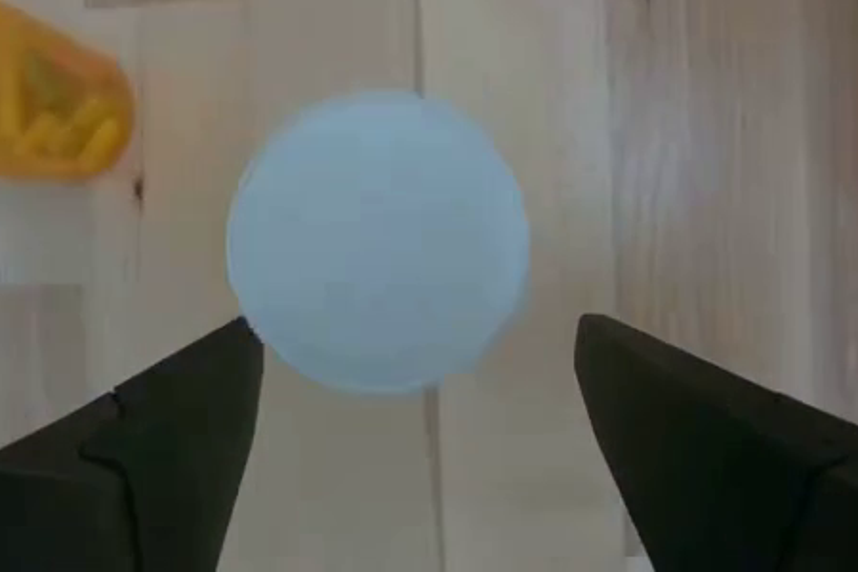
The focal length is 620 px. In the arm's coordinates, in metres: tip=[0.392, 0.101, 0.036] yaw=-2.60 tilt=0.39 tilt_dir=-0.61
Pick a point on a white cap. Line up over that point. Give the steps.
White cap: pixel (380, 227)
Going straight down, the gripper lands at: (422, 336)
Error right in the picture ≈ -0.006 m
Error up in the picture ≈ 0.020 m
Picture right, in the arm's axes = (cos(yaw), sin(yaw)) = (cos(-2.60), sin(-2.60)) = (-0.857, -0.516)
Picture up, in the arm's axes = (-sin(yaw), cos(yaw)) = (0.516, -0.857)
Move = error right · picture right + error up · picture up = -0.006 · (-0.857, -0.516) + 0.020 · (0.516, -0.857) = (0.015, -0.014) m
Goal = tip + move = (0.392, 0.101) + (0.015, -0.014) = (0.407, 0.087) m
Length of the move = √(0.015² + (-0.014)²) = 0.021 m
Lined up already (within 0.02 m)? 0.021 ≥ 0.02, so no
